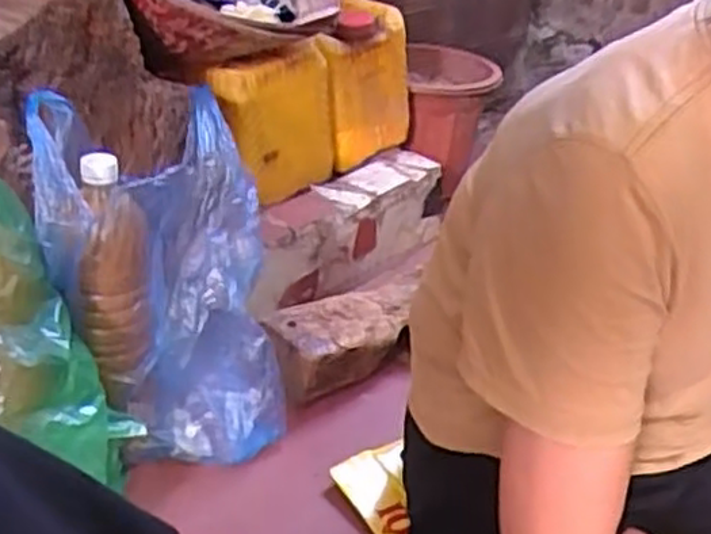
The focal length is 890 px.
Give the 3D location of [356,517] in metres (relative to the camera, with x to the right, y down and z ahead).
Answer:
(0.001, 0.249, 0.886)

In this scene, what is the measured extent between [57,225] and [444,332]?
333 mm

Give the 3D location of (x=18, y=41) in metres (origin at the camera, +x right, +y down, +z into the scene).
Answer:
(-0.307, -0.206, 0.816)

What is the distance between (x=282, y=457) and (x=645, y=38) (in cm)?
56.2

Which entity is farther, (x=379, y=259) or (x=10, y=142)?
(x=379, y=259)

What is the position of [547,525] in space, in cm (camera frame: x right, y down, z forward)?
(13.3, 17.9, 61.3)

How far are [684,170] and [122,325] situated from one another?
1.694ft

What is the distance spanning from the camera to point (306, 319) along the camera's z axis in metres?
1.041

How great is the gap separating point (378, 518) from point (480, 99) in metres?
0.785

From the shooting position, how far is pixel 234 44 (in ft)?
3.188

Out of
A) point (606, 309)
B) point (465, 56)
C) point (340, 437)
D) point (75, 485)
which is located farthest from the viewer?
point (465, 56)

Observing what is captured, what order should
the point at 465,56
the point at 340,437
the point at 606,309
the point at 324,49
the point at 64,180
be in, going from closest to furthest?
the point at 606,309 < the point at 64,180 < the point at 340,437 < the point at 324,49 < the point at 465,56

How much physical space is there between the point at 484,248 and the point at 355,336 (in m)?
0.375

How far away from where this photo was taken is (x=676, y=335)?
64.9 cm

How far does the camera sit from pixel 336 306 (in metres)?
1.066

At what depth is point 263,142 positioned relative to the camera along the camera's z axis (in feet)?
3.724

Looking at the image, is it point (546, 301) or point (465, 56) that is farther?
point (465, 56)

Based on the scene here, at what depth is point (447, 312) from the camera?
2.498ft

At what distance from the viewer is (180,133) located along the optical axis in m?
1.033

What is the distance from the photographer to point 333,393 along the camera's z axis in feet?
3.350

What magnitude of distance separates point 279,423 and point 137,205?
0.294 metres

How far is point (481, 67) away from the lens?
147.4 centimetres

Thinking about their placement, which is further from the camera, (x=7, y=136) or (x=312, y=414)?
(x=312, y=414)
